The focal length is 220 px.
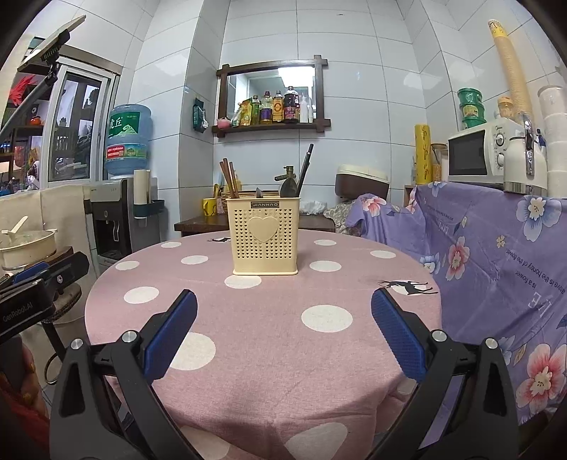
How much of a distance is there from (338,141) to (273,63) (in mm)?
712

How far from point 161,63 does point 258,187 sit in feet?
3.66

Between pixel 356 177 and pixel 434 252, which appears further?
pixel 356 177

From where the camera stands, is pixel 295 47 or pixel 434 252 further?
pixel 295 47

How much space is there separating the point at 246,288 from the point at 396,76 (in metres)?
1.61

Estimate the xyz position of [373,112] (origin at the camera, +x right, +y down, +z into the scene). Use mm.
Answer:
(583, -755, 1193)

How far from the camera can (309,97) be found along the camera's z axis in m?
1.24

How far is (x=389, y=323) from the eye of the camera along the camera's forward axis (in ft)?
0.28

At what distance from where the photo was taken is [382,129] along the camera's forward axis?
1208 mm

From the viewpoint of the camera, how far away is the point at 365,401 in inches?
5.52

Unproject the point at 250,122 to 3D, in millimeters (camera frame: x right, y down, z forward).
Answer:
(-215, -658, 1239)

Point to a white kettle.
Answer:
[524,166]

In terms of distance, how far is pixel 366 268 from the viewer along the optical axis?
1.511ft

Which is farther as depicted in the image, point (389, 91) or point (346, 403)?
point (389, 91)

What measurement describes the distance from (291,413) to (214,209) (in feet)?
4.20

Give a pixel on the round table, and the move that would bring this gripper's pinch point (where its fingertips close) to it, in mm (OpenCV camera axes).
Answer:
(269, 335), offset (-20, 98, 118)

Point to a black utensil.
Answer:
(304, 166)

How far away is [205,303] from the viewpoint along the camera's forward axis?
318mm

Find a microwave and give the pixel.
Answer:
(478, 153)

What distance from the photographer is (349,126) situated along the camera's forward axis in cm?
124.1

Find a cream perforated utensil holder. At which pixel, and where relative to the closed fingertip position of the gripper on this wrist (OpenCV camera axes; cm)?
[264, 236], offset (-4.0, -2.1, 29.0)

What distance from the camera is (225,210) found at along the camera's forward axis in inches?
41.87
